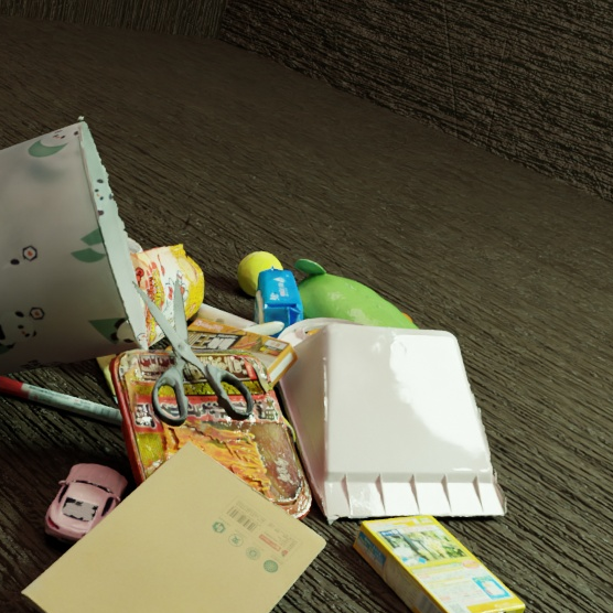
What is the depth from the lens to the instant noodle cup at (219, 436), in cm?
92.4
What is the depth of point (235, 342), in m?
1.084
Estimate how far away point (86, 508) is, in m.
0.862
